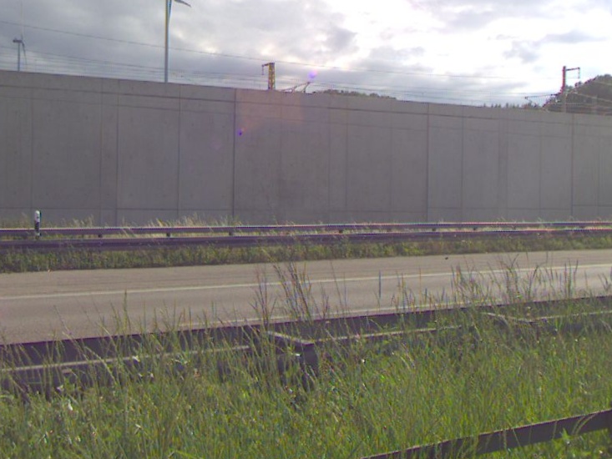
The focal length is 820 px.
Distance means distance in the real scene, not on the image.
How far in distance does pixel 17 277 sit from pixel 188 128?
14114 millimetres

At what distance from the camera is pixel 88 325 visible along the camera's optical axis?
9.45 meters

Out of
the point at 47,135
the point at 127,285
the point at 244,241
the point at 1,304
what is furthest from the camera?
the point at 47,135

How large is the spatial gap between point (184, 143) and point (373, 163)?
9.13 m

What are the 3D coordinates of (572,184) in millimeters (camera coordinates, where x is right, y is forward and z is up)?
(12695, 42979, 2142)

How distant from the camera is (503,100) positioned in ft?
128

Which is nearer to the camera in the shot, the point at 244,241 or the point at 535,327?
the point at 535,327

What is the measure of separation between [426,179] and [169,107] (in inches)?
510

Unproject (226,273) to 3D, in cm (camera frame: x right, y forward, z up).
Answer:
(-162, 1658, -85)

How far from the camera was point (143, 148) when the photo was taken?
27222 mm

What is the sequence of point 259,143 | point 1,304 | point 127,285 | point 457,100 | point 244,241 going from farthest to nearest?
point 457,100, point 259,143, point 244,241, point 127,285, point 1,304

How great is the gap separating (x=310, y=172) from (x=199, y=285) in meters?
18.1

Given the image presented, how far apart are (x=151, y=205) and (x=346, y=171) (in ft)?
29.5

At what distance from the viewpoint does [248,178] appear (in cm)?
3017

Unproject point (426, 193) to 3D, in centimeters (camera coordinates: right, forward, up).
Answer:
(495, 3631, 150)

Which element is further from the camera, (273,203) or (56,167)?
(273,203)

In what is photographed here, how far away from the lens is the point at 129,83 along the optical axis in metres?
26.8

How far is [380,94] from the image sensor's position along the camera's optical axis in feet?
113

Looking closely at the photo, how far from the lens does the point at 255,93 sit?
30.2 m

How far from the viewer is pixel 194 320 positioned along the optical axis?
9.89 meters

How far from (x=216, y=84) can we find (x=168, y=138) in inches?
109

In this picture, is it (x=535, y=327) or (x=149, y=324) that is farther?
(x=149, y=324)

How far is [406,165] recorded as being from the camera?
116 feet
